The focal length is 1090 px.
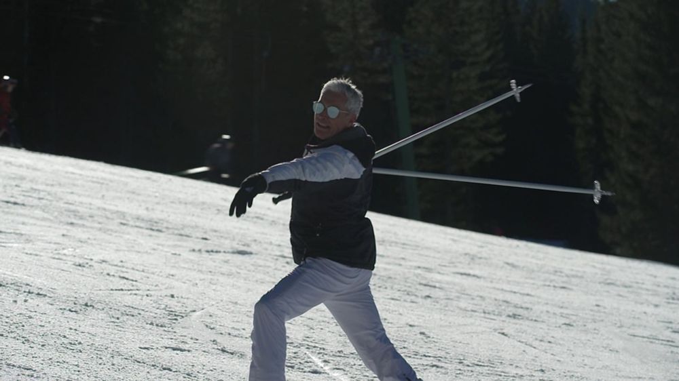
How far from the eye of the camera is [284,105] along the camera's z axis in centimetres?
5950

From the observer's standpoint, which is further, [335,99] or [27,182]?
[27,182]

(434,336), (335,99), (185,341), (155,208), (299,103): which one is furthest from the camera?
(299,103)

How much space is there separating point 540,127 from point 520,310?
67.0 metres

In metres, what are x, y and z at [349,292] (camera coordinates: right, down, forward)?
(0.04, 0.42, 4.52)

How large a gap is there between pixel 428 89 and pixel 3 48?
2256cm

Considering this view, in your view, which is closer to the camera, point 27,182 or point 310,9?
point 27,182

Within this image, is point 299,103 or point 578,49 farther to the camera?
point 578,49

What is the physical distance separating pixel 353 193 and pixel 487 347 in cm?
344

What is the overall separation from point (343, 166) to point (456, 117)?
3.96 ft

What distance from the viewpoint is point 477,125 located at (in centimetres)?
5794

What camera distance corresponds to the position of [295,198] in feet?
14.4

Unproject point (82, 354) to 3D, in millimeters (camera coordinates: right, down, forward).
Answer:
(-1285, 820, 5457)

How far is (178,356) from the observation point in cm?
576

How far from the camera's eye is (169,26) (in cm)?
5212

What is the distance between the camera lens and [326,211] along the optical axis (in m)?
4.34

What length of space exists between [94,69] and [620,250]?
24889 mm

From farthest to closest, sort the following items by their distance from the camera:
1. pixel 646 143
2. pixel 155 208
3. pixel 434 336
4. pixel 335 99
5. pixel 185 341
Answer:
pixel 646 143, pixel 155 208, pixel 434 336, pixel 185 341, pixel 335 99

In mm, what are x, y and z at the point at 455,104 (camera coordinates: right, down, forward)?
(6164, -4547, 57781)

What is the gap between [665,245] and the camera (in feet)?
151

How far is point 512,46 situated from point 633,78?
1133 inches

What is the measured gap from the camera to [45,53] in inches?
1828

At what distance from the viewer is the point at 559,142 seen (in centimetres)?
7556
